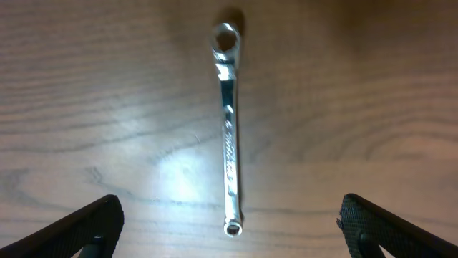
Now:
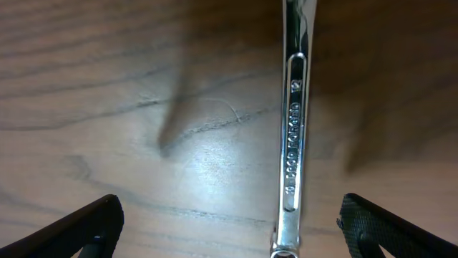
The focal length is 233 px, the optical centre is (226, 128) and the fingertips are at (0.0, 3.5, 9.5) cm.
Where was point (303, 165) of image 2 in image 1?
[237, 165]
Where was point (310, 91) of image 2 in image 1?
[238, 125]
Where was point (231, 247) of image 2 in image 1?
[199, 226]
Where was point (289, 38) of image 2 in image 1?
[224, 98]
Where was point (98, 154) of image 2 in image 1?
[107, 166]
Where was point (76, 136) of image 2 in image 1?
[93, 154]
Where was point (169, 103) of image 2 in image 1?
[156, 133]
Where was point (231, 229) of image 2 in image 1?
[198, 212]
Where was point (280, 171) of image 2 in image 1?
[224, 171]
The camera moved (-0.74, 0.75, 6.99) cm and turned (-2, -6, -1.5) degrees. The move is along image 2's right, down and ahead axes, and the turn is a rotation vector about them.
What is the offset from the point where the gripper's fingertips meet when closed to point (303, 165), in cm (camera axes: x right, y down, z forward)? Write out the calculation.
In image 1: (237, 165)
Lens distortion: small
Without the rotation = (237, 165) rotated by (2, 6, 1.5) degrees = (261, 158)
Shift in x = 261 - 303 = -42 px
Pixels from centre = 261 - 226 = 35 px
Depth = (focal length * move right - pixels from centre * move ahead) / shift = (233 * (-0.74) - 35 * 6.99) / (-42) = (-172.42 - 244.65) / (-42) = -417.07 / (-42) = 9.9 cm
Right of the camera = (x - centre x) * depth / focal length = (303 - 226) * 9.9 / 233 = 3.3 cm
Down from the camera = (y - centre y) * depth / focal length = (165 - 128) * 9.9 / 233 = 1.6 cm
From the fingertips = (right, down, depth) - fingertips = (3.3, 1.6, 9.9) - (0.0, 3.5, 9.5) = (3.3, -1.9, 0.4) cm
Between the fingers? maybe
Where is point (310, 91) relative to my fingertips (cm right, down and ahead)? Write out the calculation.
In image 1: (238, 125)
Lens distortion: small
Without the rotation = (238, 125) rotated by (2, 6, 1.5) degrees = (263, 117)
Shift in x = 263 - 310 = -47 px
Pixels from centre = 263 - 226 = 37 px
Depth = (focal length * move right - pixels from centre * move ahead) / shift = (233 * (-0.74) - 37 * 6.99) / (-47) = (-172.42 - 258.63) / (-47) = -431.05 / (-47) = 9.2 cm
Right of the camera = (x - centre x) * depth / focal length = (310 - 226) * 9.2 / 233 = 3.3 cm
Down from the camera = (y - centre y) * depth / focal length = (91 - 128) * 9.2 / 233 = -1.5 cm
From the fingertips = (right, down, depth) - fingertips = (3.3, -1.5, 9.2) - (0.0, 3.5, 9.5) = (3.3, -5.0, -0.3) cm
Between the fingers? no
